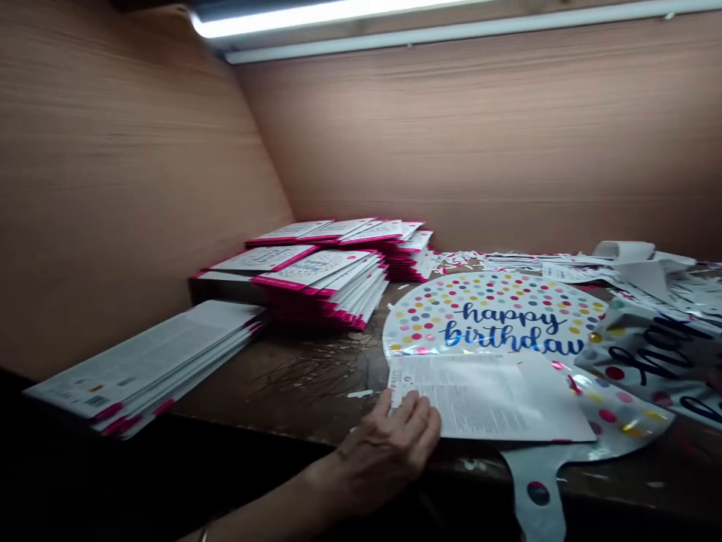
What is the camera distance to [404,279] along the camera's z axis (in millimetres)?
566

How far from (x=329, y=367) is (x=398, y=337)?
119 mm

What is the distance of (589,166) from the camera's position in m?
0.40

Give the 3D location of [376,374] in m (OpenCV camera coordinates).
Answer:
(0.025, 0.197, 0.345)

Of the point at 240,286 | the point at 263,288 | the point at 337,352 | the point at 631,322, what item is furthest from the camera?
the point at 240,286

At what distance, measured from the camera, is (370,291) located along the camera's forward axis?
0.48 m

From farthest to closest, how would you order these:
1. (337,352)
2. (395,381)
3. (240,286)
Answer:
(240,286) > (337,352) > (395,381)

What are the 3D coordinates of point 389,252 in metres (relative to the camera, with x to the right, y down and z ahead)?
(0.065, -0.055, 0.519)

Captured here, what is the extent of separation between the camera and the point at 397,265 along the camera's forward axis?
532mm

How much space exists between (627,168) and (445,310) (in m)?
0.57

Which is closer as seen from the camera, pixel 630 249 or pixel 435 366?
pixel 435 366

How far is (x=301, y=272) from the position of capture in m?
0.45

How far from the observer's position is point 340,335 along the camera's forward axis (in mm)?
442

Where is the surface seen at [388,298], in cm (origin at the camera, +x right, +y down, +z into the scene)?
(6.2, 7.8, 51.3)

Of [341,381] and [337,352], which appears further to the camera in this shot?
[337,352]

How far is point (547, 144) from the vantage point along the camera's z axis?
39.5 cm

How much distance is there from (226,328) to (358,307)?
20.9cm

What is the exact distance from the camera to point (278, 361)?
415mm

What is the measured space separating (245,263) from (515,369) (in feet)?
1.75

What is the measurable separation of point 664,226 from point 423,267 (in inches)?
24.99

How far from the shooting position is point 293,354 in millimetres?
422

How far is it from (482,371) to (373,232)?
421 mm
